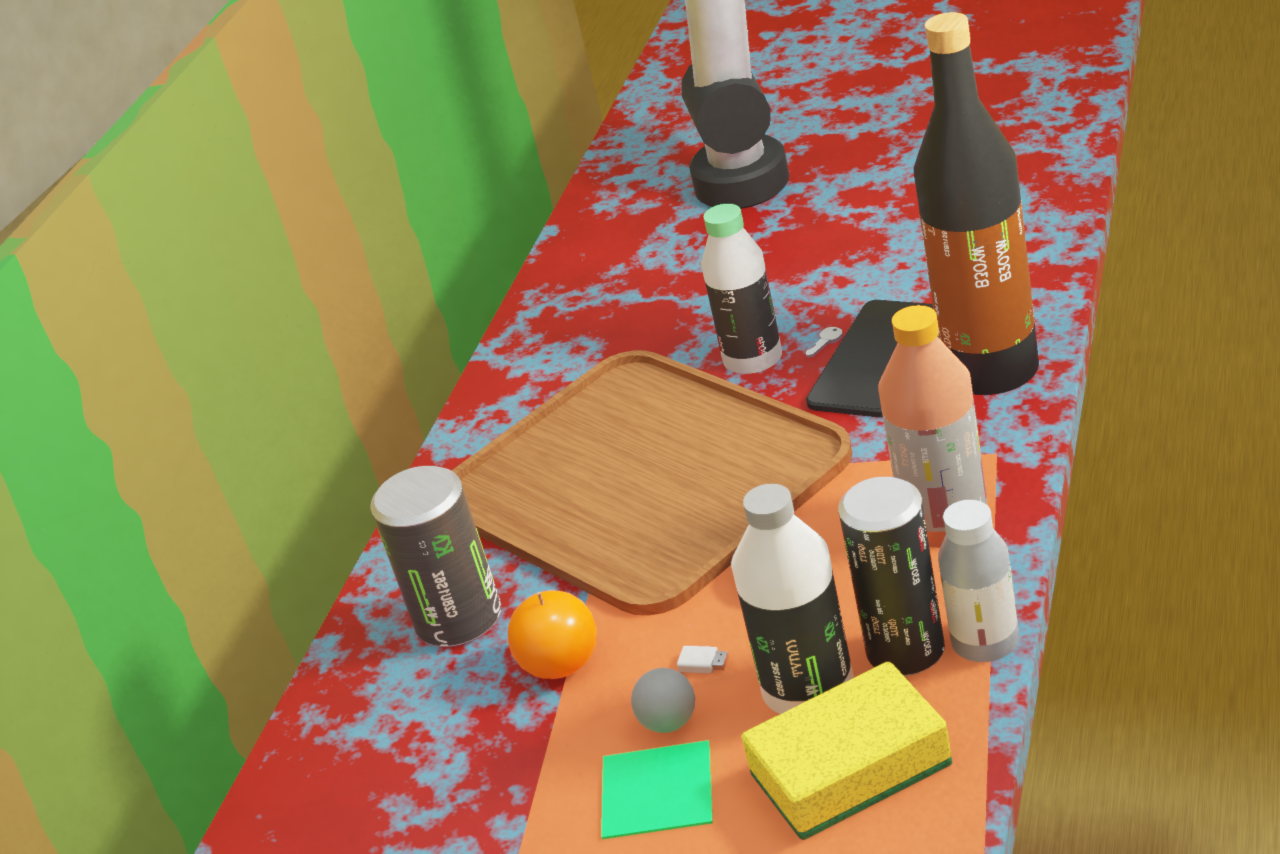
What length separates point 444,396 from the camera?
2.064 meters

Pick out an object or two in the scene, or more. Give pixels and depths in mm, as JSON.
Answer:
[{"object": "key", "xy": [825, 339], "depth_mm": 1652}, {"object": "bottle", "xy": [930, 419], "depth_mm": 1348}]

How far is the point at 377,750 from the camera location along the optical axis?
136.7cm

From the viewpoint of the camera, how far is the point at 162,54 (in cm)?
434.4

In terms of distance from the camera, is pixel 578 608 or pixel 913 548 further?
pixel 578 608

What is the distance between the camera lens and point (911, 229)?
1770 millimetres

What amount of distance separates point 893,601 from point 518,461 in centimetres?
42.8

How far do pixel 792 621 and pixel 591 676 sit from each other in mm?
188

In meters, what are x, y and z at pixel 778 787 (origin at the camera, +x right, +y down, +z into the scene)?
(0.085, 0.221, 1.217)

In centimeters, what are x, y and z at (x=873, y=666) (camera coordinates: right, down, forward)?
(15.6, 16.0, 132.4)

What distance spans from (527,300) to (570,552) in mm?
383

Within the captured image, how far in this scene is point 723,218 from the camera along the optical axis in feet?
5.168

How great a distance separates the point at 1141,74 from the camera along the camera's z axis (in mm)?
3472

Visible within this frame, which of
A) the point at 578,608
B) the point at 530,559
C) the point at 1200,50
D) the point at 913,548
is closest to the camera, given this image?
the point at 913,548

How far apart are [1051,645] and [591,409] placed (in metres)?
0.959

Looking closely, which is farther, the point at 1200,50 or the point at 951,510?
the point at 1200,50

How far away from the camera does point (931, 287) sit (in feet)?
5.010

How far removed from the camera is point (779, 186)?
1.864 metres
